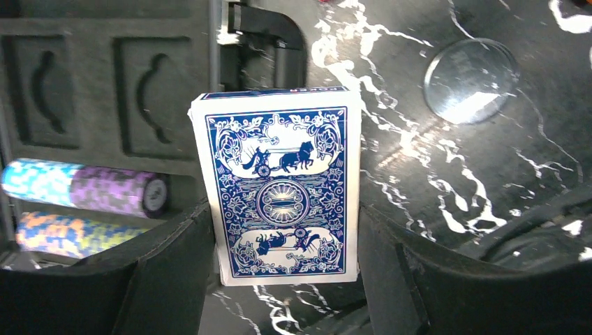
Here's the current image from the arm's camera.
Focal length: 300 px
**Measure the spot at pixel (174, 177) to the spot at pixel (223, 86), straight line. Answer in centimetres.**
9.3

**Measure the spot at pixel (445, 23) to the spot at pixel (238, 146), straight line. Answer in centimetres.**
20.2

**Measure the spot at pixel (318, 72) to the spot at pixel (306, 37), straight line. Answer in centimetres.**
3.0

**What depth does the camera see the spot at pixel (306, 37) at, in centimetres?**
24.7

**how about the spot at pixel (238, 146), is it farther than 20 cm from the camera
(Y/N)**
N.

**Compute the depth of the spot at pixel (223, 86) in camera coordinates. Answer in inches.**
8.7

